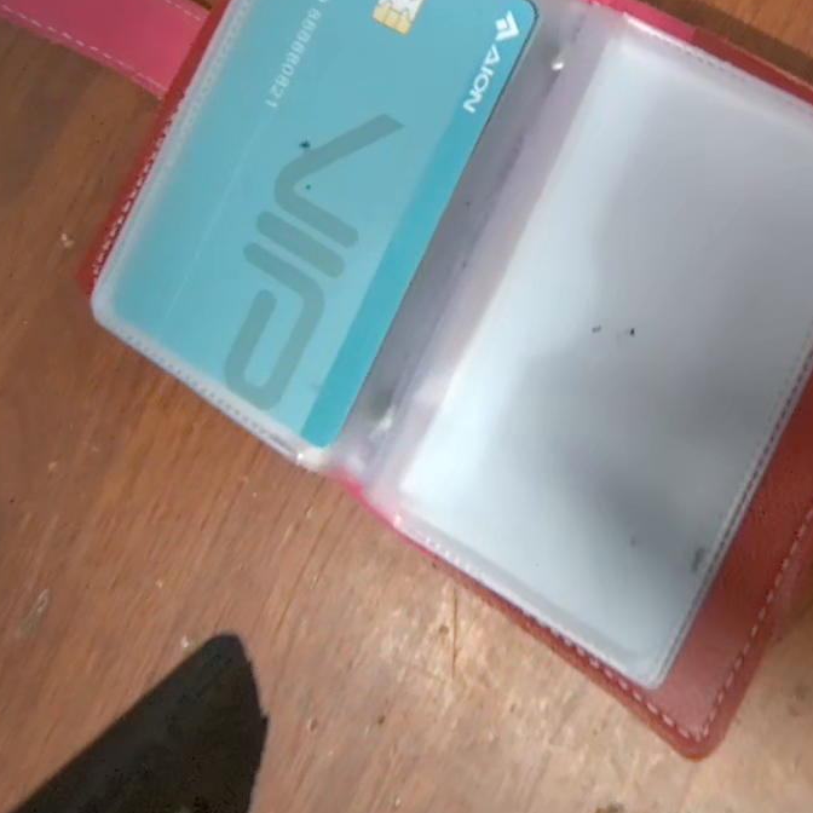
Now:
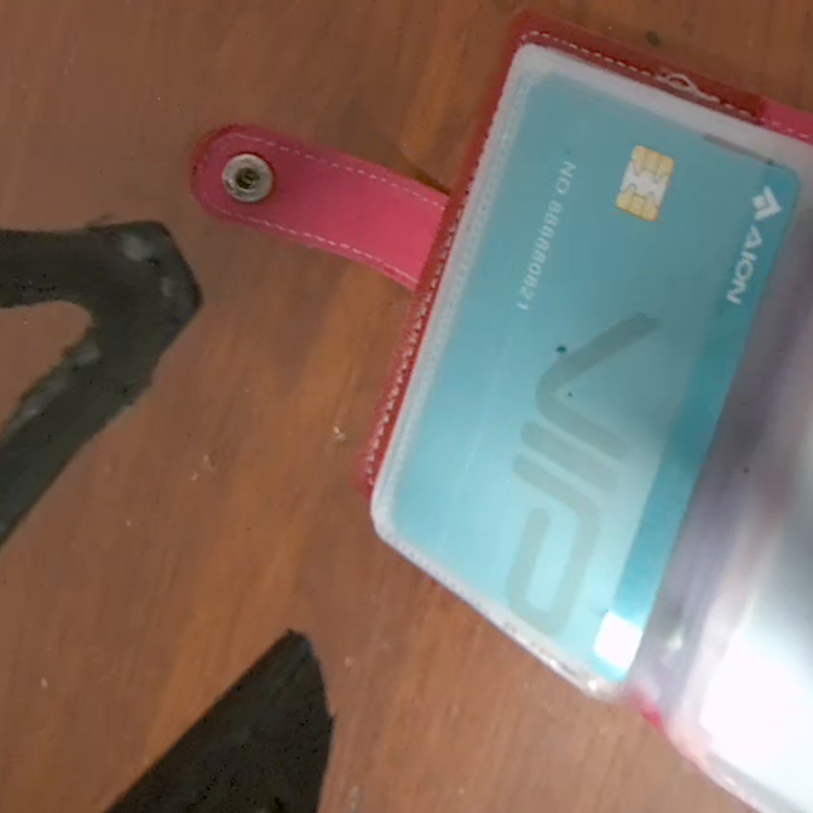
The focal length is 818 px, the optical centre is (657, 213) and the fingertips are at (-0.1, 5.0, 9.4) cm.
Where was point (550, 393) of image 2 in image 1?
[289, 185]
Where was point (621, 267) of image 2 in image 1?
[370, 73]
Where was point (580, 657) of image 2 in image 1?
[291, 429]
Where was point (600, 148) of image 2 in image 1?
out of view
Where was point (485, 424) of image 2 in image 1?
[221, 214]
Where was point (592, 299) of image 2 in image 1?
[339, 100]
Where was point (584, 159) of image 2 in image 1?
out of view
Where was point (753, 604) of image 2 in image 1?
[456, 383]
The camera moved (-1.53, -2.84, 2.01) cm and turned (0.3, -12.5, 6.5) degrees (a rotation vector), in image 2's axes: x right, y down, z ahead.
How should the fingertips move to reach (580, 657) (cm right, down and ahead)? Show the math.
In image 1: (291, 429)
Lens distortion: small
Without the rotation = (291, 429) rotated by (-0.3, 12.5, -6.5) degrees = (513, 447)
Parallax in y = 447 - 657 = -210 px
Pixels from centre = 447 - 213 = 234 px
Depth = (focal length * move down - pixels from centre * move ahead) / parallax = (818 * (-2.84) - 234 * 2.01) / (-210) = (-2323.12 - 470.34) / (-210) = -2793.46 / (-210) = 13.3 cm
Right of the camera: about -1.2 cm
Down from the camera: about 6.8 cm
Offset = (right, down, depth) - fingertips = (-1.2, 6.8, 13.3) - (-0.1, 5.0, 9.4) = (-1.1, 1.8, 3.9) cm
Would closing now pinch that exact spot? no
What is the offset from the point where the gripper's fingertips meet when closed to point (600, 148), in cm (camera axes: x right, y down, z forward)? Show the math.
In image 1: out of view, so can't triangulate
Estimated depth: about 14.7 cm
Right of the camera = (x - centre x) * depth / focal length = (600 - 657) * 14.7 / 818 = -1.0 cm
Down from the camera = (y - centre y) * depth / focal length = (148 - 213) * 14.7 / 818 = -1.2 cm
Offset = (right, down, depth) - fingertips = (-1.0, -1.2, 14.7) - (-0.1, 5.0, 9.4) = (-0.9, -6.2, 5.3) cm
Would closing now pinch that exact spot? no
